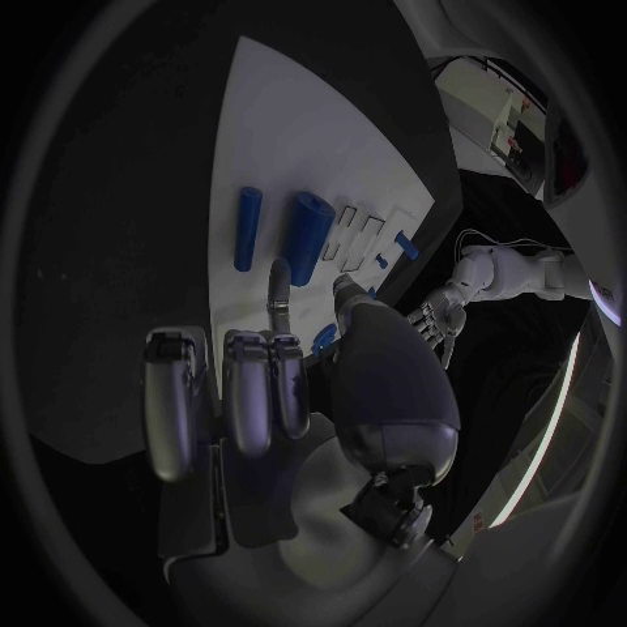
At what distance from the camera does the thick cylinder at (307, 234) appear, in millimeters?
~107 millimeters
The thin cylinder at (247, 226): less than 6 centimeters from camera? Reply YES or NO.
NO
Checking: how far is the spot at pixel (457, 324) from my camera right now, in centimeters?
~28.9 centimeters
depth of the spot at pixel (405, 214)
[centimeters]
~23.6 centimeters
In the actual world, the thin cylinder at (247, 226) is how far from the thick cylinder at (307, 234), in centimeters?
~3.7 centimeters
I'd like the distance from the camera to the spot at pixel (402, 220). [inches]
~9.5 inches
